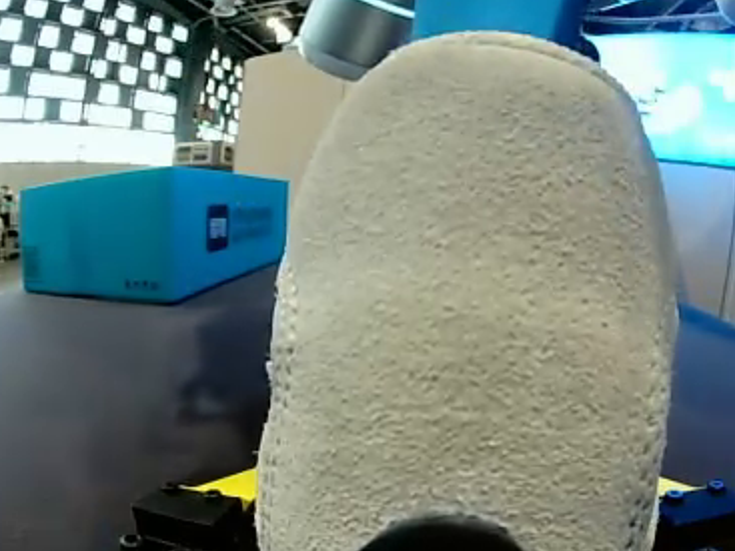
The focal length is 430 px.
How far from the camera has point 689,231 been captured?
5.971 ft

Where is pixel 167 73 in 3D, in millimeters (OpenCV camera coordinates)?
(-3382, -3259, 5788)

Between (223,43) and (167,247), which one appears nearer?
(167,247)

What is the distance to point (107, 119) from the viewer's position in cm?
506.5

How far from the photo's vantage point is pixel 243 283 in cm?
52.7

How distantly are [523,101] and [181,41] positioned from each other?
7691 millimetres

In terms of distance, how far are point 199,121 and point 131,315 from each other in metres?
6.658

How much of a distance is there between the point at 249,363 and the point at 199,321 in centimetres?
11.7

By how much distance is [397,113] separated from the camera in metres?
0.063

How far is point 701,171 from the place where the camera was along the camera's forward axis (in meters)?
1.738

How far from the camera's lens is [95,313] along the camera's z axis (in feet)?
1.220

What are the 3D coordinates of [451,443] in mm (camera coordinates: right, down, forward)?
(10, 22, 51)

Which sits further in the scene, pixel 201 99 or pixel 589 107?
pixel 201 99

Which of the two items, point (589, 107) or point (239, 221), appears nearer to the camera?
point (589, 107)

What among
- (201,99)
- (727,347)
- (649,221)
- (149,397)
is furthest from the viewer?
(201,99)

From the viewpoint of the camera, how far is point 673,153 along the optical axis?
145.5cm

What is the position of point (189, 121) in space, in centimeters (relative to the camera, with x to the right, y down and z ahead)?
(-287.9, -240.9, 596.0)

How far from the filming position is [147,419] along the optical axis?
189 millimetres

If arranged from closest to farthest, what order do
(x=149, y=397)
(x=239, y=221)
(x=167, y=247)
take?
(x=149, y=397), (x=167, y=247), (x=239, y=221)

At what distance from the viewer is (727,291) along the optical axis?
175.6 cm

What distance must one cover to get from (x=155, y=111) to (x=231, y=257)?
6688mm

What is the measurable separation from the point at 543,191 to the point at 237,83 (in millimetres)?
7121

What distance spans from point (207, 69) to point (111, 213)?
692.9cm
